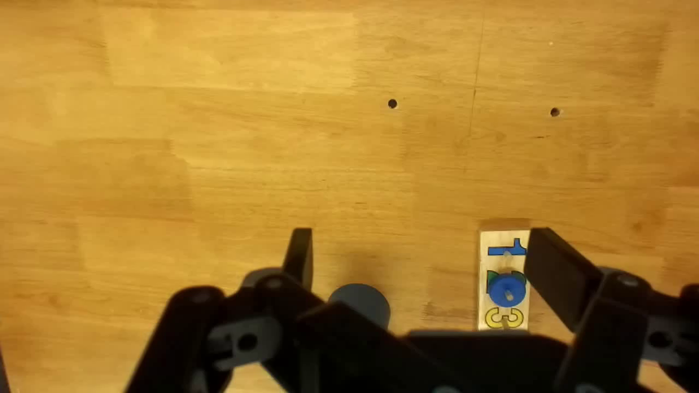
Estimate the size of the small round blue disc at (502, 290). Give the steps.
True size: about 3.9 cm
Endpoints: (488, 290), (525, 290)
Size in pixels = 525 - 488 = 37 px
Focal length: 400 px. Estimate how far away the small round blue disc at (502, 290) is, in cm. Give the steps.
Depth = focal length * true size / size in pixels = 400 * 3.9 / 37 = 42.2 cm
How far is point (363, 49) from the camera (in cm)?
40.4
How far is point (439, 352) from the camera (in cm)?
8.8
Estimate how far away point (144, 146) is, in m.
0.46
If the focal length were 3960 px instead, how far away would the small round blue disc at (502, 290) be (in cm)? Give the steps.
Depth = focal length * true size / size in pixels = 3960 * 3.9 / 37 = 417.4 cm
